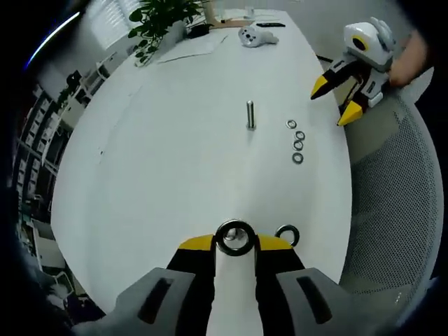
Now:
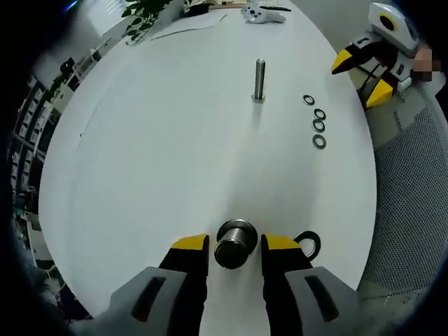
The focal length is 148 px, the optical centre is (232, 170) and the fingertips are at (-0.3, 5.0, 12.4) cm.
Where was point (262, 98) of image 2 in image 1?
[254, 127]
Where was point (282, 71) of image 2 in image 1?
[270, 100]
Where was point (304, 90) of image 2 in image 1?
[288, 116]
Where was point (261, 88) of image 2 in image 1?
[252, 120]
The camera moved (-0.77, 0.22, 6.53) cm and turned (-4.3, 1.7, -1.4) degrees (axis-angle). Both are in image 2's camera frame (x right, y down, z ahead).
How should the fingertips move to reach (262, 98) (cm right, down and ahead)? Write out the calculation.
Match in image 1: (254, 127)
Lens distortion: too large to triangulate
Estimated depth ≈ 17.9 cm
Right of the camera ≈ 4.0 cm
Down from the camera ≈ -9.6 cm
Offset = (right, down, depth) − fingertips = (4.0, -9.6, 17.9) − (-0.3, 5.0, 12.4) = (4.3, -14.6, 5.5) cm
If I closed now, would that point be between the fingertips? no
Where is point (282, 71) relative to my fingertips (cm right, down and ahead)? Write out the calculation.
Match in image 1: (270, 100)
Lens distortion: too large to triangulate
Estimated depth ≈ 19.5 cm
Right of the camera ≈ 8.2 cm
Down from the camera ≈ -16.2 cm
Offset = (right, down, depth) − fingertips = (8.2, -16.2, 19.5) − (-0.3, 5.0, 12.4) = (8.5, -21.2, 7.1) cm
If I closed now, would that point be between the fingertips? no
